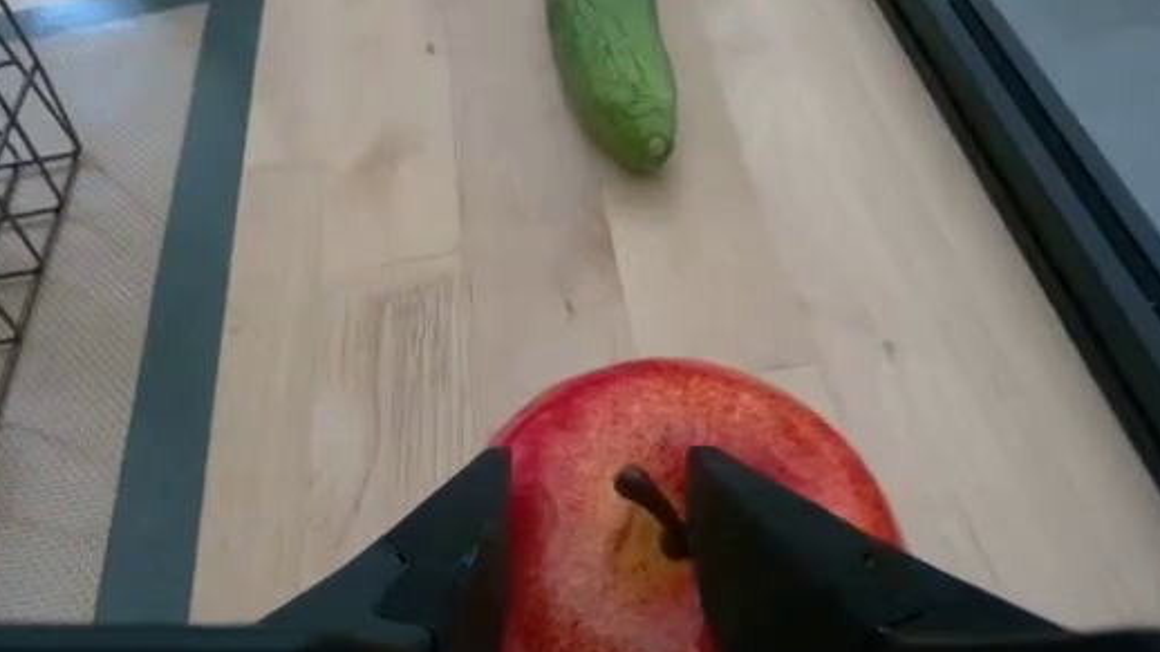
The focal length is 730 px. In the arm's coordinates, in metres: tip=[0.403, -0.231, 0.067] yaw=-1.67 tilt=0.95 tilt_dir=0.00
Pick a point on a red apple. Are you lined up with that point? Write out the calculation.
Red apple: pixel (679, 594)
Going straight down, the gripper lands at: (596, 474)
Gap right in the image ~ 0.011 m
Gap up in the image ~ -0.017 m
Image right, in the arm's axes = (cos(yaw), sin(yaw)) = (cos(-1.67), sin(-1.67)) = (-0.099, -0.995)
Image up, in the arm's axes = (-sin(yaw), cos(yaw)) = (0.995, -0.099)
Move = gap right * image right + gap up * image up = 0.011 * (-0.099, -0.995) + (-0.017) * (0.995, -0.099) = (-0.018, -0.009) m
Target = tip + move = (0.403, -0.231) + (-0.018, -0.009) = (0.385, -0.240) m
Length of the move = sqrt((-0.018)**2 + (-0.009)**2) = 0.02012 m
Lined up (within 0.02 m)? 0.02012 >= 0.02, so no
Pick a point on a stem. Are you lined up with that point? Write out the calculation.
Stem: pixel (652, 503)
Going straight down, the gripper lands at: (596, 474)
Gap right in the image ~ 0.009 m
Gap up in the image ~ -0.005 m
Image right, in the arm's axes = (cos(yaw), sin(yaw)) = (cos(-1.67), sin(-1.67)) = (-0.099, -0.995)
Image up, in the arm's axes = (-sin(yaw), cos(yaw)) = (0.995, -0.099)
Move = gap right * image right + gap up * image up = 0.009 * (-0.099, -0.995) + (-0.005) * (0.995, -0.099) = (-0.006, -0.008) m
Target = tip + move = (0.403, -0.231) + (-0.006, -0.008) = (0.397, -0.239) m
Length of the move = sqrt((-0.006)**2 + (-0.008)**2) = 0.010 m
Lined up (within 0.02 m)? 0.010 < 0.02, so yes
